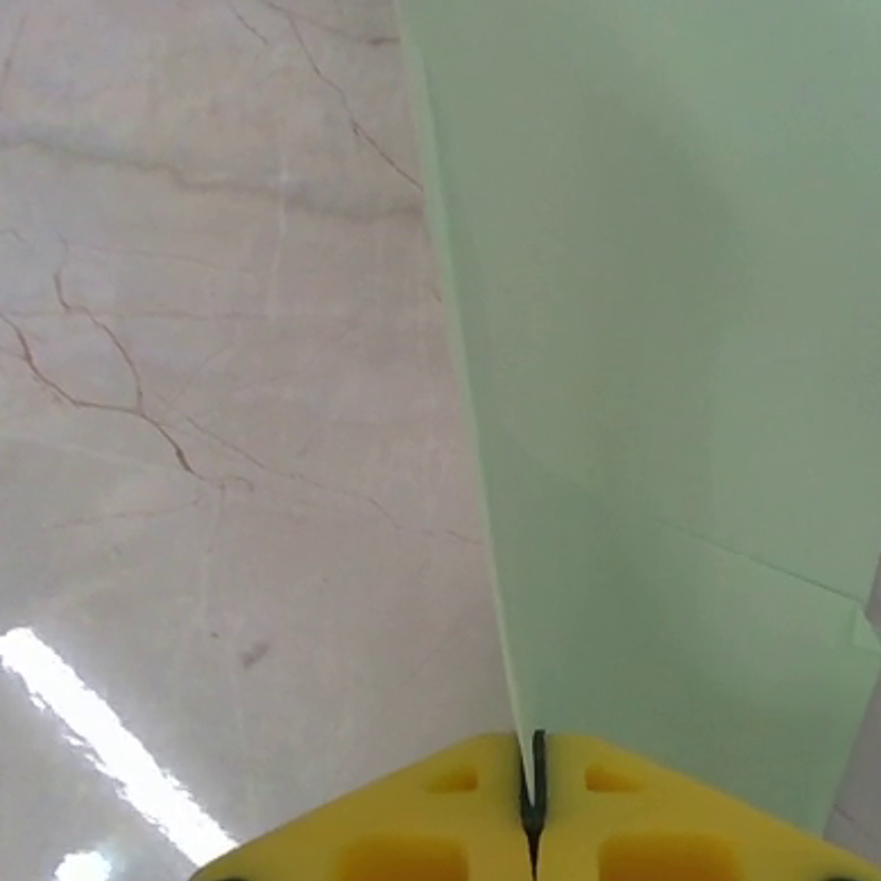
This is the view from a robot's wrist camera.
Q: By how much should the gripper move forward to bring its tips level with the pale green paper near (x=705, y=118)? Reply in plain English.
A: Moving straight along its axis, the tool tip reaches the level of the pale green paper after 6.5 centimetres.
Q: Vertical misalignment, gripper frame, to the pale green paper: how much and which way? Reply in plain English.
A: To bring the jaws onto the pale green paper vertically in the wrist view, the gripper should travel 5.9 centimetres up.
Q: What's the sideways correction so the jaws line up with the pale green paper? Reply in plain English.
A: In the left-right direction, the pale green paper is displaced from the claw by 2.4 centimetres to the right.
